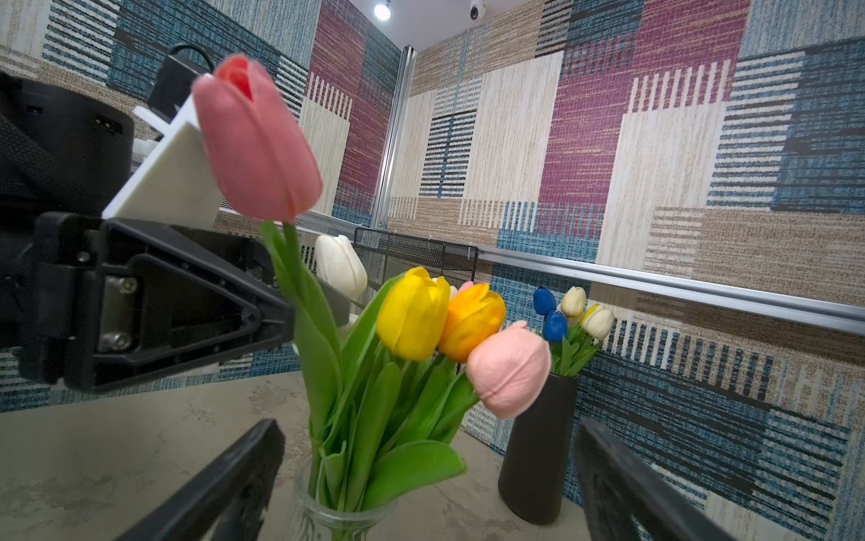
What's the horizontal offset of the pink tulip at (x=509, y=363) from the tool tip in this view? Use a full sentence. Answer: The sideways correction needed to align the end effector with the pink tulip at (x=509, y=363) is 4.1 cm right.
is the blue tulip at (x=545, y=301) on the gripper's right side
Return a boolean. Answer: true
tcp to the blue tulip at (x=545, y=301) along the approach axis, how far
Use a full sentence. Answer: Along where the gripper points, the separation between its tips and the blue tulip at (x=545, y=301) is 33.8 cm.
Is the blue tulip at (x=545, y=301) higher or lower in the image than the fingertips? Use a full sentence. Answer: The blue tulip at (x=545, y=301) is higher in the image.
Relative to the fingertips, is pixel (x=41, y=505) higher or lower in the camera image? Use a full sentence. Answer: Pixel (x=41, y=505) is lower in the camera image.
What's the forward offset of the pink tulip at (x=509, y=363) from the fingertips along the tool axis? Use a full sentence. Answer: The forward offset of the pink tulip at (x=509, y=363) from the gripper's fingertips along the approach axis is 5.0 cm.
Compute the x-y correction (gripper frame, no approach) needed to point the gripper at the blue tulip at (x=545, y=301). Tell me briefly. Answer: Go 18.8 cm right and 17.2 cm down.
